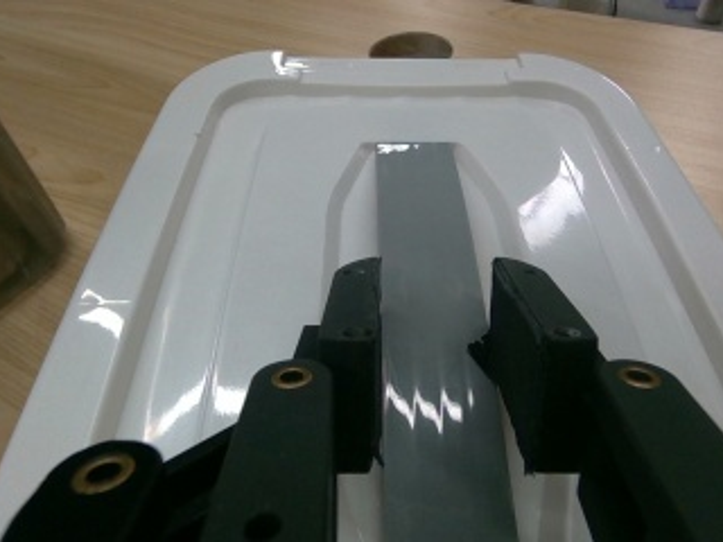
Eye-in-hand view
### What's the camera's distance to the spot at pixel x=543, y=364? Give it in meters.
~0.073 m.

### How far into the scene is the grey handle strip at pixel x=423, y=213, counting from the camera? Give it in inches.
~6.4 in.

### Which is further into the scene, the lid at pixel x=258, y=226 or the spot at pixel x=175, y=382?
The lid at pixel x=258, y=226.

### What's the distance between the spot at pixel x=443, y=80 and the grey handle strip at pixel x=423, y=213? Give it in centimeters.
~10.0 cm.

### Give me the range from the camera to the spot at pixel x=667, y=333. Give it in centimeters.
~14.6 cm.

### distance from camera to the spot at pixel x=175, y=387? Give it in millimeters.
~136 mm.

